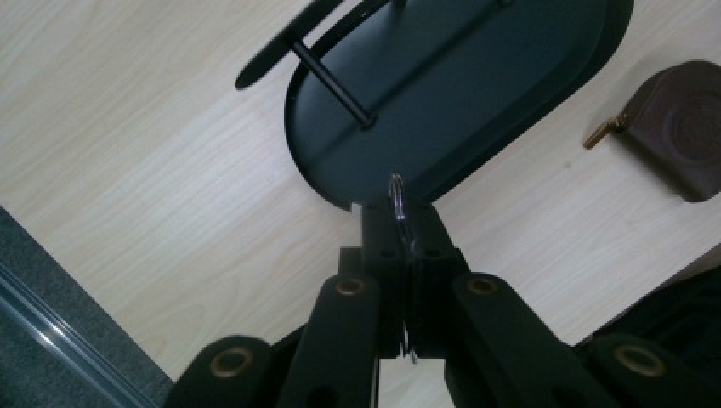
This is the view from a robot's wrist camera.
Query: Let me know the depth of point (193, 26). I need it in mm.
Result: approx. 290 mm
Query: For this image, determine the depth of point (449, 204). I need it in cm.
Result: approx. 32.4 cm
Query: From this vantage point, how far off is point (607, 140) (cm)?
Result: approx. 32.1 cm
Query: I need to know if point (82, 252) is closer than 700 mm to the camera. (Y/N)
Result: Y
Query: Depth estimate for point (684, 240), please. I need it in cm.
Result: approx. 33.9 cm
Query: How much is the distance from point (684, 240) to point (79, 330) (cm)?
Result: approx. 135.4 cm
